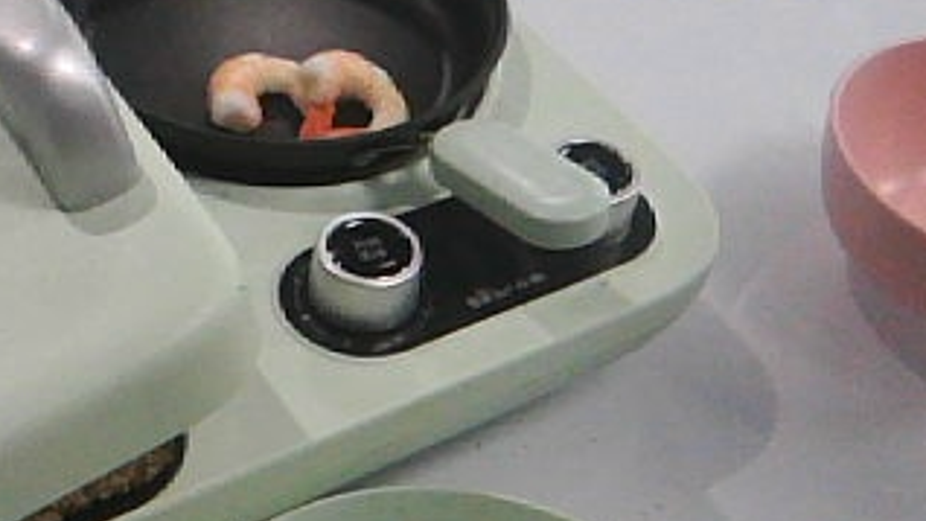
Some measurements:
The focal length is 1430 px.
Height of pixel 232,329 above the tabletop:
11.4 cm
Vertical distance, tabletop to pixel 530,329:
5.9 cm
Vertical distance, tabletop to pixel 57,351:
11.7 cm
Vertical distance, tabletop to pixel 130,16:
5.3 cm
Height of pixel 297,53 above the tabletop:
5.2 cm
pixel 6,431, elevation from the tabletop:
10.9 cm
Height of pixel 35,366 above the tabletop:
11.6 cm
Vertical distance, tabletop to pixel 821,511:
0.0 cm
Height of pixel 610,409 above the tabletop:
0.0 cm
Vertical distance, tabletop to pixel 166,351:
11.6 cm
